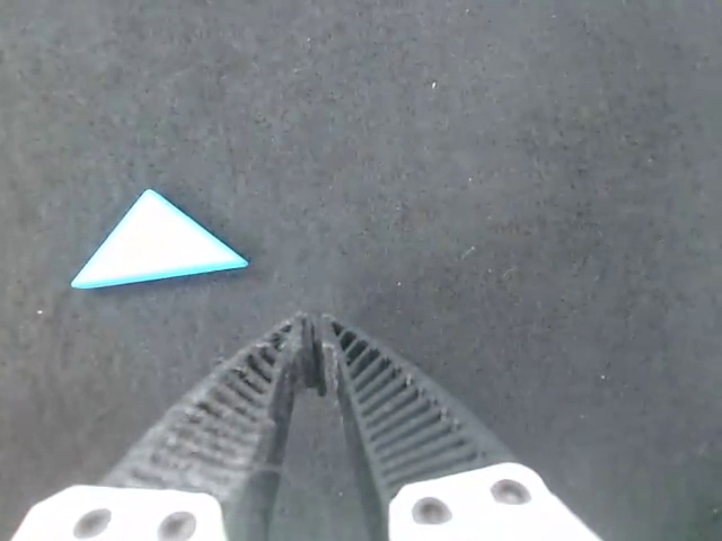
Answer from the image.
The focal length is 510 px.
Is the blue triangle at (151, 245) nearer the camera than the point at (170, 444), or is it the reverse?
point at (170, 444)
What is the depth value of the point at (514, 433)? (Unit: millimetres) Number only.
146
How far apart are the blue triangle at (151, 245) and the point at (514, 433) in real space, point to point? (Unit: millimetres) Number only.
115
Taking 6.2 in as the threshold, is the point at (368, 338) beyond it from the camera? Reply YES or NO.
NO
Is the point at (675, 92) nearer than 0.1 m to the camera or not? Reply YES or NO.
NO
